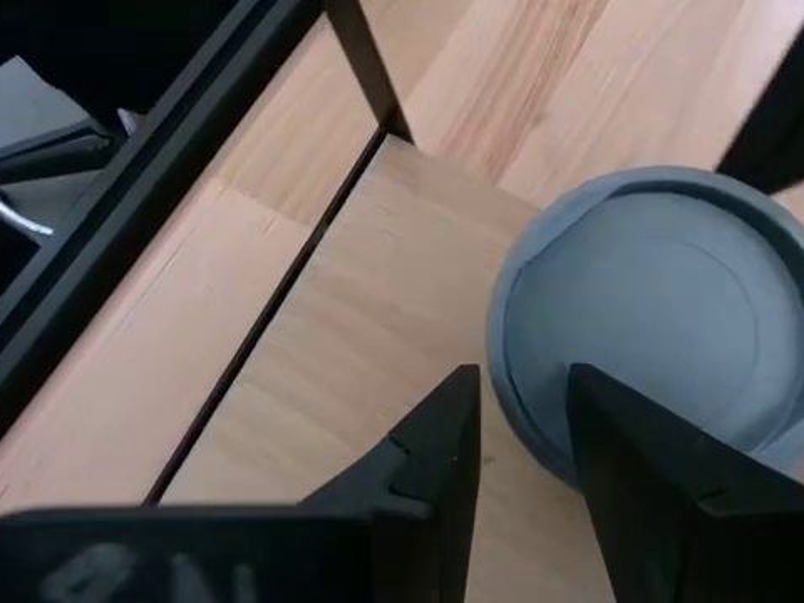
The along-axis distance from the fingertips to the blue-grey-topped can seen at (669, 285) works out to 0.6 centimeters.
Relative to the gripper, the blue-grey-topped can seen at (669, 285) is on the right.
